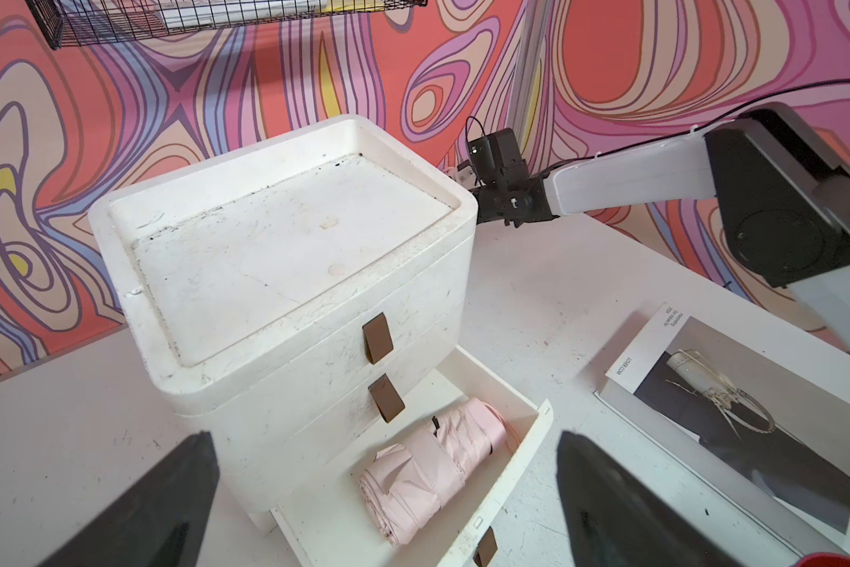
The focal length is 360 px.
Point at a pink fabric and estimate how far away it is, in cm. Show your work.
Location: (415, 475)
Endpoints: (373, 516), (488, 404)
Size in the image = √((488 - 373)² + (516 - 404)²) = 161 px
Physical size ≈ 15.9 cm
Distance from the camera = focal length · physical size / size in the image = 360 · 15.9 / 161 = 35.6 cm
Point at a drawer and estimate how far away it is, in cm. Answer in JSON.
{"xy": [343, 549], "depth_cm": 34.7}
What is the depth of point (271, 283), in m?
0.27
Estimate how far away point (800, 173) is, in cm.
26.8
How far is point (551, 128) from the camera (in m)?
0.81
